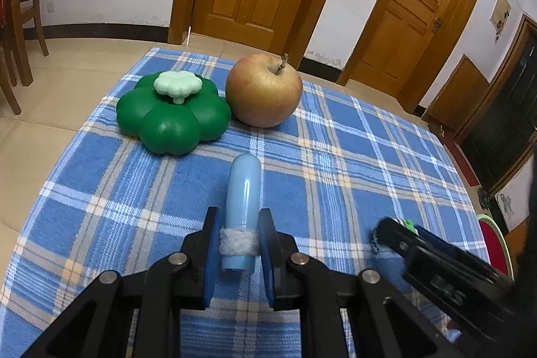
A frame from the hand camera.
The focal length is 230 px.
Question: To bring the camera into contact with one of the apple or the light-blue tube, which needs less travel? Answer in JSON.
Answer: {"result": "the light-blue tube"}

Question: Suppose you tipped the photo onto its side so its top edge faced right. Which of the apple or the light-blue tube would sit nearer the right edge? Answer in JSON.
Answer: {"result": "the apple"}

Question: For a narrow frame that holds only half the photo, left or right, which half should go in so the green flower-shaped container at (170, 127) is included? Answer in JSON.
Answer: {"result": "left"}

